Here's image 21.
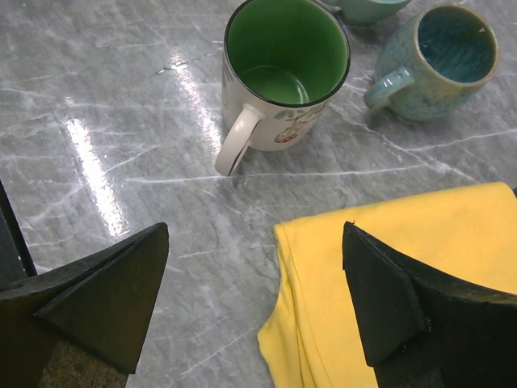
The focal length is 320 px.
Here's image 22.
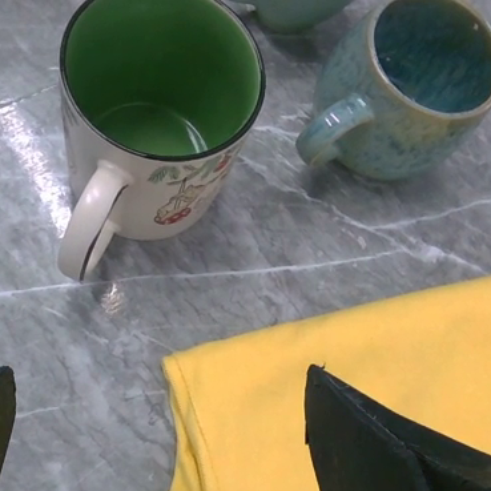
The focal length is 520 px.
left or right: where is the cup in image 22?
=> left
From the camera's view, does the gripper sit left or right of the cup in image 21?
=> left
